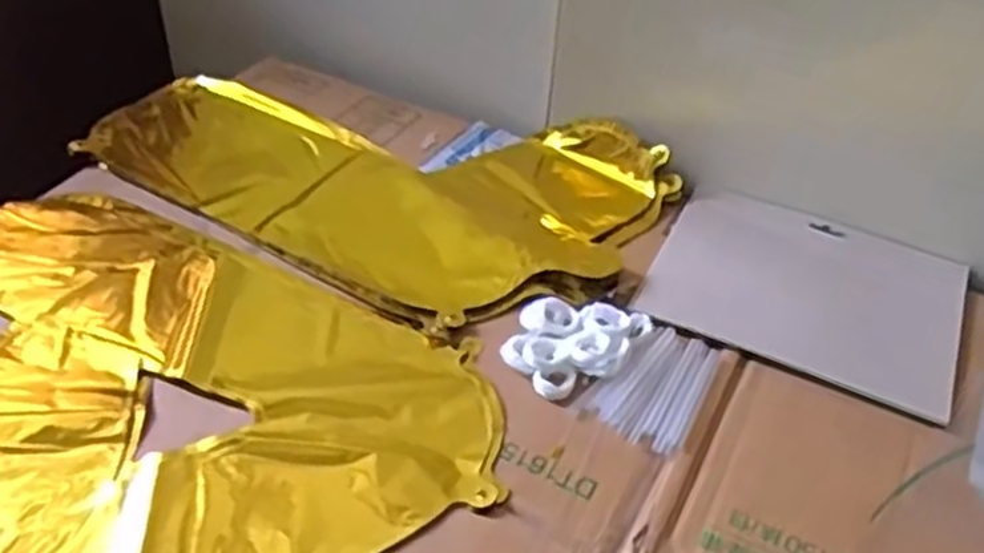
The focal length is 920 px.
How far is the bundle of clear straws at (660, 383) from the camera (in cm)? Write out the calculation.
Opposite edges: (674, 330), (624, 436)
Physical size ≈ 6.7 cm
Size in pixels = √((674 - 624)² + (436 - 330)²) = 117 px
Distance = focal length × physical size / size in pixels = 920 × 6.7 / 117 = 52.7 cm
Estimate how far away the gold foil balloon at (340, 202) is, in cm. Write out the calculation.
Opposite edges: (70, 151), (661, 214)
Physical size ≈ 44.0 cm
Size in pixels = √((661 - 70)² + (214 - 151)²) = 594 px
Distance = focal length × physical size / size in pixels = 920 × 44.0 / 594 = 68.1 cm
